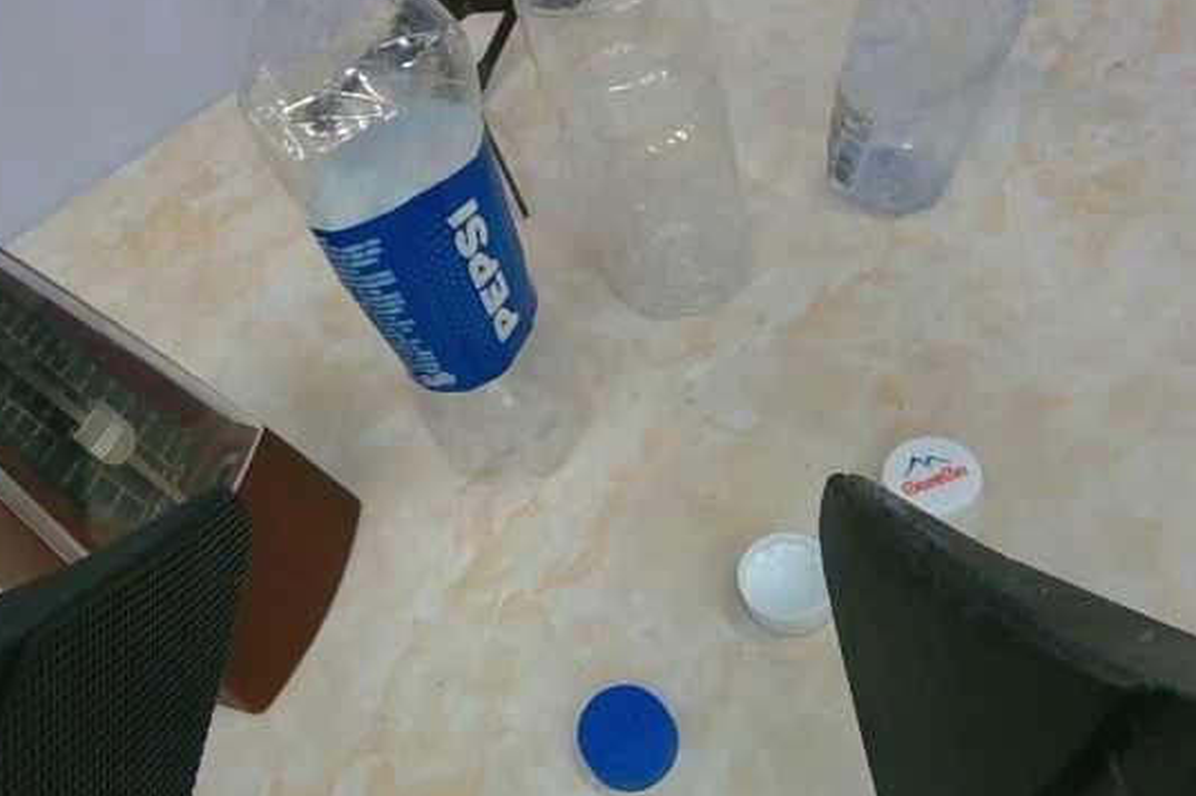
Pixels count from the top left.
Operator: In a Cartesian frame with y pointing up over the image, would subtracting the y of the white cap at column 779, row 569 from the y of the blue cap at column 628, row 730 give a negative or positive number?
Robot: Negative.
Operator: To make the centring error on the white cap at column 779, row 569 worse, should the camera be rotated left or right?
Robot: Left.
